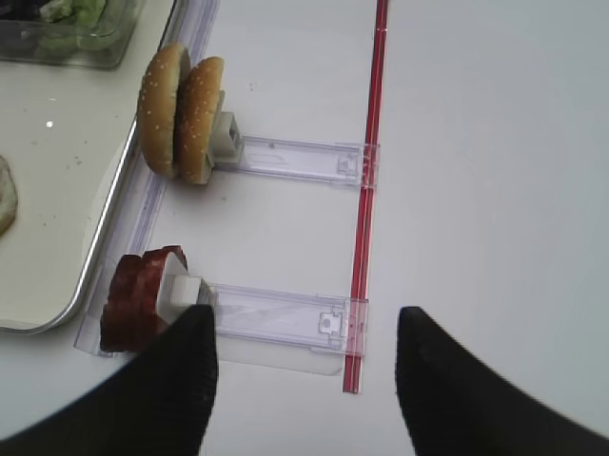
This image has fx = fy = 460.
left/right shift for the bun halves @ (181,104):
left: 8.3 centimeters
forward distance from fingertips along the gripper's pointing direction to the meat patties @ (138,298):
13.1 centimeters
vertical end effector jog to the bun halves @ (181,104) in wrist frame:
up: 2.7 centimeters
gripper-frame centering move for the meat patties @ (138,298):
left: 9.5 centimeters; down: 6.8 centimeters
